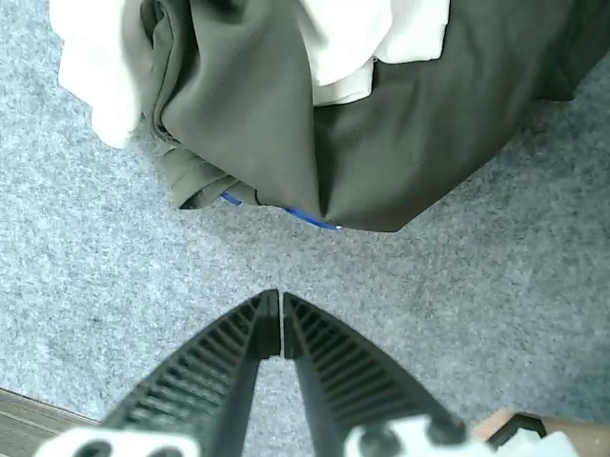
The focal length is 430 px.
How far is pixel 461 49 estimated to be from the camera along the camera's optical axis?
6.98 inches

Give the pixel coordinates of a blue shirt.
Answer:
(308, 217)

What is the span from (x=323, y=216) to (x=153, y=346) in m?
0.190

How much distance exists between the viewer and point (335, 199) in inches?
6.92

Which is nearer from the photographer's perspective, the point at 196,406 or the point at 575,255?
the point at 196,406

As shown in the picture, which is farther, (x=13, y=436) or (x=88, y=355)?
(x=13, y=436)

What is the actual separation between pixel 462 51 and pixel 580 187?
0.338ft

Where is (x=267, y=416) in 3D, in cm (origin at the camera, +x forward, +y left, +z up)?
(28.3, 2.4, -12.3)

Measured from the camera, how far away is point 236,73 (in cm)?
16.8

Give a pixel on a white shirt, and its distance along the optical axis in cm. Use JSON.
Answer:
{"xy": [94, 67], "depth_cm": 19.4}

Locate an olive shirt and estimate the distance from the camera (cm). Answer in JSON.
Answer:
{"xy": [401, 125], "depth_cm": 18.1}

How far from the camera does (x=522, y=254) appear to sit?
0.232m

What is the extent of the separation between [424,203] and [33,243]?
0.921 feet

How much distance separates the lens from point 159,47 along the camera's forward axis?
173mm

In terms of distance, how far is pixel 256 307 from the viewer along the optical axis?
0.126m

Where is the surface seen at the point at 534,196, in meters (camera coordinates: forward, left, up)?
(0.228, -0.122, 0.017)

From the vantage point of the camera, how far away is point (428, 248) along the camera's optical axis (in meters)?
0.244

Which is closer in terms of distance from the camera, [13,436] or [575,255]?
[575,255]

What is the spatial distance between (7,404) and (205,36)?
4.948ft

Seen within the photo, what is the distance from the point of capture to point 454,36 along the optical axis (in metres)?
0.179
